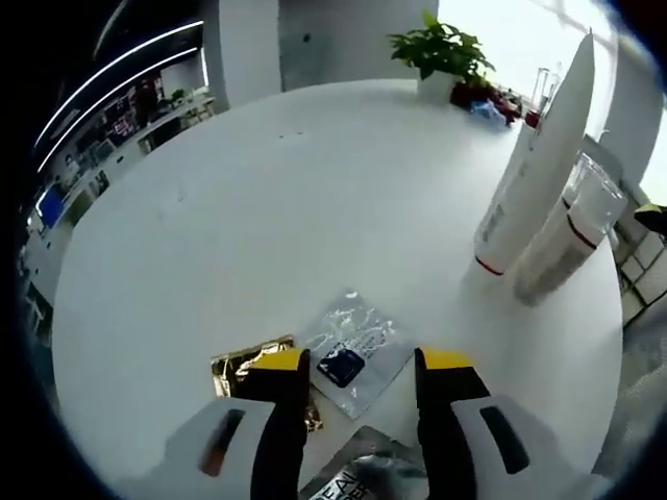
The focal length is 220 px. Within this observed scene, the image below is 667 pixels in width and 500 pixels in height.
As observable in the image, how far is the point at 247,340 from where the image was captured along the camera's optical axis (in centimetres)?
12.9

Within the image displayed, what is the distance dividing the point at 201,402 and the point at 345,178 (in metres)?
0.259

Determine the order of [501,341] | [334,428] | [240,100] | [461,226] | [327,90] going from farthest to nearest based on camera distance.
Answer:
1. [240,100]
2. [327,90]
3. [461,226]
4. [501,341]
5. [334,428]

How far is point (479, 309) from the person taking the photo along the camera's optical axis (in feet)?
0.474

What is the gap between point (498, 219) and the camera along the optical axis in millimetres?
107

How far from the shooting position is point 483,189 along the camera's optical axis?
0.248 metres

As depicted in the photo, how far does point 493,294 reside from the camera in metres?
0.153

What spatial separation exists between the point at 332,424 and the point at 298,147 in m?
0.348

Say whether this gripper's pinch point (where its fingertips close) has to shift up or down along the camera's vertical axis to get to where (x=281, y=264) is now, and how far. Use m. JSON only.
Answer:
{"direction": "up", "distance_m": 0.044}

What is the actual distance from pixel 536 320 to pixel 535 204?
0.116 metres

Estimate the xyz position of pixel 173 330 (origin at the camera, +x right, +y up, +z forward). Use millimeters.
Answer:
(-147, -60, 125)

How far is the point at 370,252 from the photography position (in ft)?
0.583

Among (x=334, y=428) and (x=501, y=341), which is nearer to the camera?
(x=334, y=428)

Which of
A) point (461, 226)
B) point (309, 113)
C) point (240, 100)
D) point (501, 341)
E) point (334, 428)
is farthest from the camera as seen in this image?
point (240, 100)

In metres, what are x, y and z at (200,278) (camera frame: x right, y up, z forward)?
(-0.135, -0.020, 0.158)

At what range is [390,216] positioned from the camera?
0.675ft

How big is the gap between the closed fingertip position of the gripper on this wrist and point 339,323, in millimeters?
19

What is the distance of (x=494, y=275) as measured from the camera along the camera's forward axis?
128 millimetres

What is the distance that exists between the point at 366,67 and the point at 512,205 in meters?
2.810

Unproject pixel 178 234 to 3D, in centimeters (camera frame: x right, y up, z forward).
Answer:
(-20.1, 2.4, 19.1)

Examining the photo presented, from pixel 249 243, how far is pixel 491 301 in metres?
0.212

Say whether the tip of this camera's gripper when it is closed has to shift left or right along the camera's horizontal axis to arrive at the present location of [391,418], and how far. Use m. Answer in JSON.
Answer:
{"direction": "right", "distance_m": 0.023}

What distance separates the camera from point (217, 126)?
0.463m

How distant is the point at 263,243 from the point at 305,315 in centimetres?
8.1

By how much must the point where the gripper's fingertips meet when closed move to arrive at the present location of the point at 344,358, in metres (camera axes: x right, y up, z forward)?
(-0.004, -0.013, 0.001)

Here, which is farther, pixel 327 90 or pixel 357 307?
pixel 327 90
